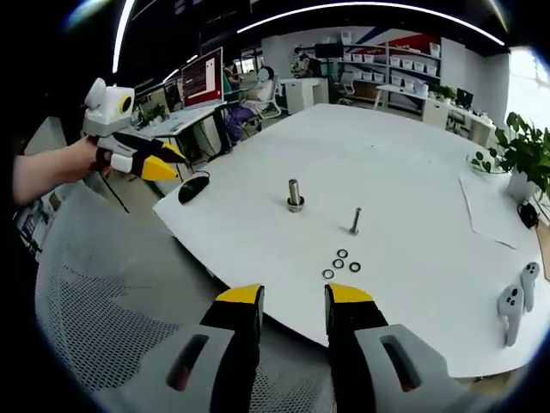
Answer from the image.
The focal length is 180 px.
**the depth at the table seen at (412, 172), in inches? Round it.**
17 in.

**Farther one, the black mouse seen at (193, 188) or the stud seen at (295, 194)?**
The black mouse.

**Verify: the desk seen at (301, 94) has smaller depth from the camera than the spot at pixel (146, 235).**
Nope.

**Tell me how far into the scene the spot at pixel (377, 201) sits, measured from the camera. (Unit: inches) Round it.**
14 in.

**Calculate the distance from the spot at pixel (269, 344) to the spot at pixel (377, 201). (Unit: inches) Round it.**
14 in.

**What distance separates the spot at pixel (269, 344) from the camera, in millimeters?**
199 mm.

